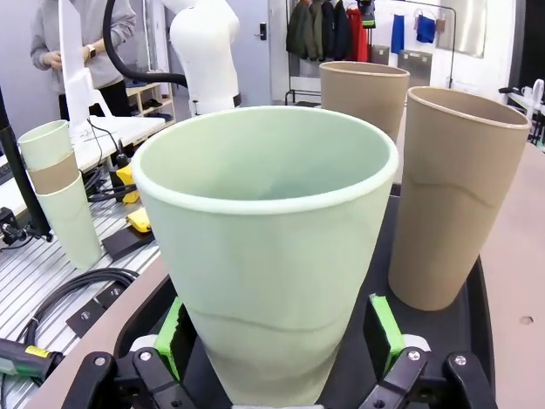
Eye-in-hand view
Operator: How far away from the viewer does the point at column 144, row 156 sit in cm?
Robot: around 9.2 centimetres
Operator: What's the z-distance of the point at column 137, row 253 from the camera in cm?
Robot: around 52.4 centimetres
Operator: Compute the depth of the point at column 55, row 346 in camera coordinates. I need it in cm.
Robot: around 34.3 centimetres
Operator: Distance of the point at column 55, row 346 relative to the point at column 481, row 37 in cm?
Robot: around 424.9 centimetres
Operator: Of the point at column 351, row 96 and the point at column 433, row 375, is the latter farther from the camera?
Robot: no
Operator: how far apart the point at column 146, row 356 and the point at column 351, row 96
I need it in cm.
Robot: around 24.2 centimetres
Operator: Estimate the camera's range to the point at column 146, row 356. I need it in cm.
Robot: around 9.3 centimetres
